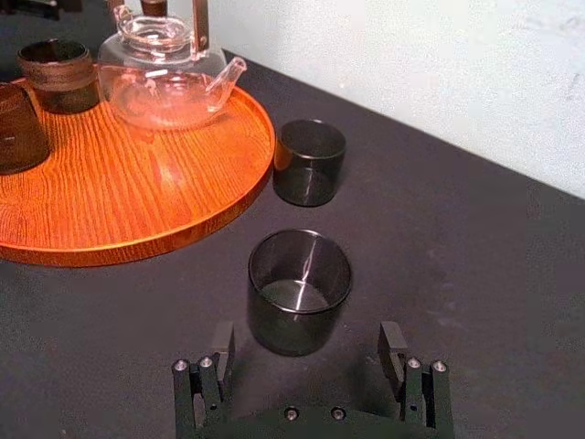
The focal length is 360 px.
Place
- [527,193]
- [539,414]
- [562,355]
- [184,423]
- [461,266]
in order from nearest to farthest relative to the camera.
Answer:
[184,423] < [539,414] < [562,355] < [461,266] < [527,193]

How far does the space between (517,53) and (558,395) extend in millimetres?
332

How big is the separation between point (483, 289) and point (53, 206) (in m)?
0.372

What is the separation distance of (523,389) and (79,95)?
1.646ft

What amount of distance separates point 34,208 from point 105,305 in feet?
0.411

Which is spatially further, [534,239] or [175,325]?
[534,239]

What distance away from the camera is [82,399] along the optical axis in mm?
209

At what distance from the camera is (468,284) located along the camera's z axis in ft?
0.979

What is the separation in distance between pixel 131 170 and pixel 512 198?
0.400 metres

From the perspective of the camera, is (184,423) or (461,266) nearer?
(184,423)

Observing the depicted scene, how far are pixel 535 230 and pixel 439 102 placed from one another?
19.5 centimetres

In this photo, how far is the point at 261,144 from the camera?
1.351ft

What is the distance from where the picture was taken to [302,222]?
0.332 m

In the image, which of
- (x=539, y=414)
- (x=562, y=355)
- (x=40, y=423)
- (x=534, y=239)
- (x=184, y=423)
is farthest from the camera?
(x=534, y=239)

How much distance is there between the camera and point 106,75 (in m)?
0.377

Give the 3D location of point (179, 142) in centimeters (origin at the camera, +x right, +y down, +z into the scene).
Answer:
(-12.8, -9.2, 39.9)

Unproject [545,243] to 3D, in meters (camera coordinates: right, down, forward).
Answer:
(0.240, 0.018, 0.342)

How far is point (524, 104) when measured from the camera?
399mm

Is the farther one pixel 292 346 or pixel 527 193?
pixel 527 193

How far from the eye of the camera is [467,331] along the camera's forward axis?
0.876 ft

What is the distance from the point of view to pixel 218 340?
0.539 ft

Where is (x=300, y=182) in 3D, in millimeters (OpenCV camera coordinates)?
(5, -39, 329)

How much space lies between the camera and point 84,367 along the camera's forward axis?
0.222 meters
